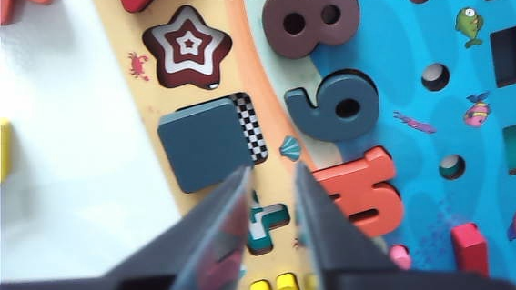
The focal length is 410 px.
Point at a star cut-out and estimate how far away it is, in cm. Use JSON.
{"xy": [183, 64], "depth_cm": 18.2}
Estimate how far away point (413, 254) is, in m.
0.21
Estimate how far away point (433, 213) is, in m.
0.21
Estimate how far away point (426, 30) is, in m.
0.18
